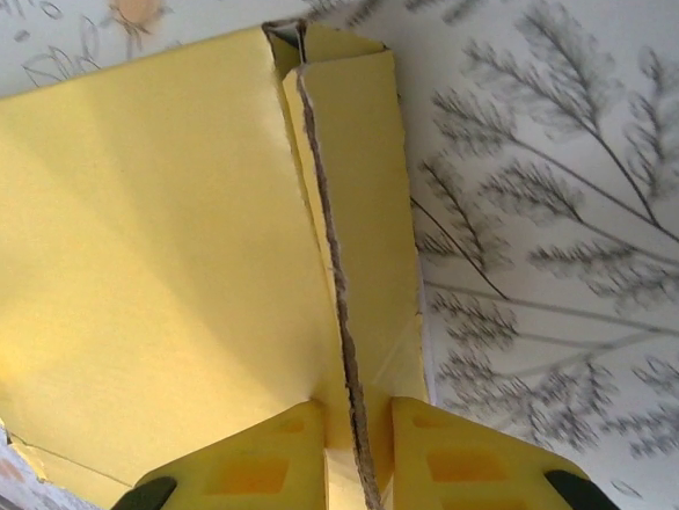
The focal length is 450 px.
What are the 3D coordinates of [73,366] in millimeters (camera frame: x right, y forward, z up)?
(-88, 152, -37)

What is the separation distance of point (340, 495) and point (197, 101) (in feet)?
0.285

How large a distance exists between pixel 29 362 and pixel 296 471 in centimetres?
14.9

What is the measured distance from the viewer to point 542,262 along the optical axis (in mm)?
85

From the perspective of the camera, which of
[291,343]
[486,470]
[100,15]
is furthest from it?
[100,15]

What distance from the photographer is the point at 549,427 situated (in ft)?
0.329

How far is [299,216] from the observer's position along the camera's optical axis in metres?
0.077

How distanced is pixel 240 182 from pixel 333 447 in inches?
2.12

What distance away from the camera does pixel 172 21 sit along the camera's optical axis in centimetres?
10.4

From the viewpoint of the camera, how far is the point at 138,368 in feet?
0.430

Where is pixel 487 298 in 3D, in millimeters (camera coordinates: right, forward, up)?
(31, 94, -9)

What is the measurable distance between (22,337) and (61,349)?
0.077 ft

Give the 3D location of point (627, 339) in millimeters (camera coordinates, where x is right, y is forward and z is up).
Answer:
(54, 83, -16)

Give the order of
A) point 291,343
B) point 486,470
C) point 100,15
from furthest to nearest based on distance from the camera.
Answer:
point 100,15, point 291,343, point 486,470

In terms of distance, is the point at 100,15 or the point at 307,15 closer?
the point at 307,15

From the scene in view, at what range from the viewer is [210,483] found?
0.064m

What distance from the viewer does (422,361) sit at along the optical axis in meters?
0.110

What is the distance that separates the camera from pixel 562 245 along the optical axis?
3.20 inches

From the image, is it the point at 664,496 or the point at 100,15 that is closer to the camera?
the point at 664,496

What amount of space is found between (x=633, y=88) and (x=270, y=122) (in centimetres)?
5.6

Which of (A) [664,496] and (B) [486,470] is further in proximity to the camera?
(A) [664,496]

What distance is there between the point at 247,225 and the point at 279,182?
0.51 inches

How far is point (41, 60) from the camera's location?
13.3 centimetres
